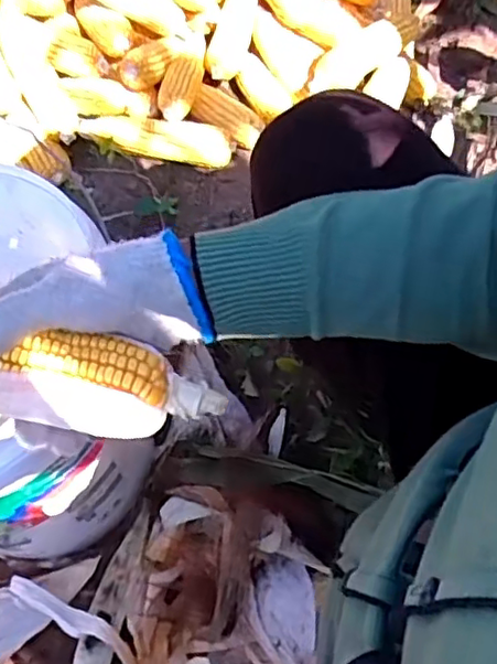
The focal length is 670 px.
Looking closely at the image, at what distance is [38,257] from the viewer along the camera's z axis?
0.717m

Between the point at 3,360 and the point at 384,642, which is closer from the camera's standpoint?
the point at 384,642

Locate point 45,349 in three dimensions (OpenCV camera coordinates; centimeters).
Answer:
(-10.8, 0.9, 35.1)

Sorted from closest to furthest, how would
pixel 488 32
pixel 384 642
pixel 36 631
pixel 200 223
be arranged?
pixel 384 642 → pixel 36 631 → pixel 200 223 → pixel 488 32

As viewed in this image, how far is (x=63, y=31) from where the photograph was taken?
3.174ft

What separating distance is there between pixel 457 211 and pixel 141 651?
53.9 cm

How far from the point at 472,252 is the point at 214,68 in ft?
2.280

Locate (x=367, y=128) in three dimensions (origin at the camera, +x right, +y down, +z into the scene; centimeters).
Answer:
(7.6, -13.1, 43.2)

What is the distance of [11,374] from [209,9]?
0.777m

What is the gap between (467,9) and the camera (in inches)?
46.23

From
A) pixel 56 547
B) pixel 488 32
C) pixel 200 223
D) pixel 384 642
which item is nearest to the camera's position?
pixel 384 642

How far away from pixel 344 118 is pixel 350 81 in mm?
579

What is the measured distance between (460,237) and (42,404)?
9.25 inches

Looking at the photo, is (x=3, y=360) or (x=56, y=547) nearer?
(x=3, y=360)

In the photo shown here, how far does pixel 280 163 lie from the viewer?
1.546ft

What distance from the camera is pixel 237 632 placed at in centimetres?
73.6

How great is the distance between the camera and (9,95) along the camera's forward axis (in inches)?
37.33

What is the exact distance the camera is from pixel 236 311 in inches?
15.31

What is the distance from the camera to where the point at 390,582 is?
1.034 ft

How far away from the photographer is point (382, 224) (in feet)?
1.203

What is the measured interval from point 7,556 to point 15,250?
350 mm

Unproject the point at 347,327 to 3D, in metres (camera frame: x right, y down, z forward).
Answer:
(0.056, -0.003, 0.390)
